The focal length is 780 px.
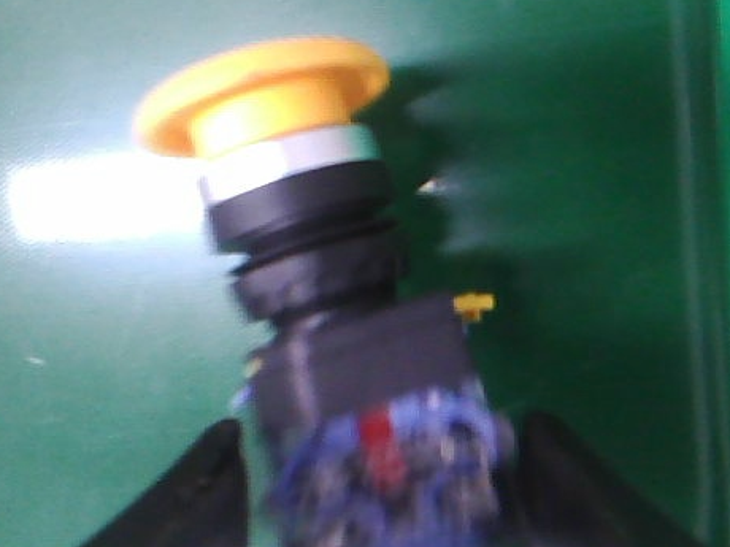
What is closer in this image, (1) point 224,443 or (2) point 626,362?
(1) point 224,443

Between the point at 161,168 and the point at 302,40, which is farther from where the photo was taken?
the point at 161,168

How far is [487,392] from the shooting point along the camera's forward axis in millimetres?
154

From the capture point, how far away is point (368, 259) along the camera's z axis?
4.03 inches

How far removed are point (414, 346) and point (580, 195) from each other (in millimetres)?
67

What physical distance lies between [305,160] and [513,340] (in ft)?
0.22

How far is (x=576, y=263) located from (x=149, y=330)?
0.09 metres

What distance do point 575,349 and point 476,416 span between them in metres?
0.06

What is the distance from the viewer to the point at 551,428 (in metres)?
0.10

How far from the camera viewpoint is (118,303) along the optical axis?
0.16 meters

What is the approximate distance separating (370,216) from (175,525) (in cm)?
5.0

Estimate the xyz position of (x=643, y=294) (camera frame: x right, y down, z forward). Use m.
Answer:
(0.053, 0.004, 0.149)

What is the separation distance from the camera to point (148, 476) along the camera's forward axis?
0.17 meters

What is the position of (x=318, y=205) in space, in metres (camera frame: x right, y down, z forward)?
(-0.006, -0.009, 0.104)

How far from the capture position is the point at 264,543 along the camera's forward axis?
80 millimetres

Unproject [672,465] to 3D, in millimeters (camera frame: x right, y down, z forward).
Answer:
(60, 37, 152)

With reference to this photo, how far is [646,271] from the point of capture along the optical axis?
0.15 meters

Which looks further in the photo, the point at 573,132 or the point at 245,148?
the point at 573,132

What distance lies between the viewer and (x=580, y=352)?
152 millimetres

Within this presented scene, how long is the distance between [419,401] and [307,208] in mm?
30

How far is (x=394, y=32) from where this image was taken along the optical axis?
5.84 inches
